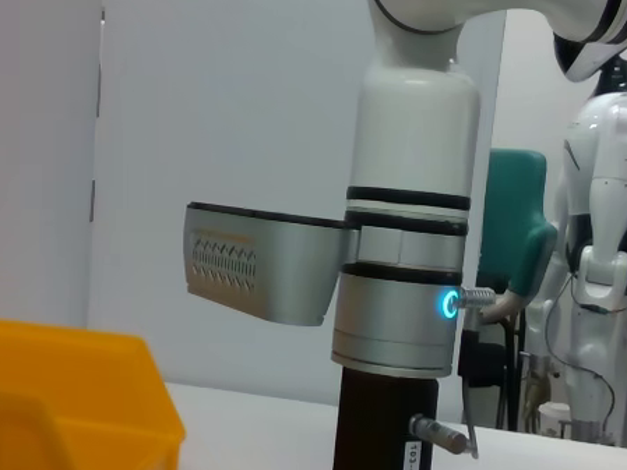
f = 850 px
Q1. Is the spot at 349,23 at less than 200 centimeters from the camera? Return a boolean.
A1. true

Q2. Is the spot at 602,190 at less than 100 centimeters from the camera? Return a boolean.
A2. false

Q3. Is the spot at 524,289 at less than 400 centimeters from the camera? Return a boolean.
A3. true

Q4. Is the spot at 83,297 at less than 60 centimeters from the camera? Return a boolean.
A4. false

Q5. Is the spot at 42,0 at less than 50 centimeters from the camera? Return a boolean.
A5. false

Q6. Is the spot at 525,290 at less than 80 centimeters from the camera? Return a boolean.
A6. false

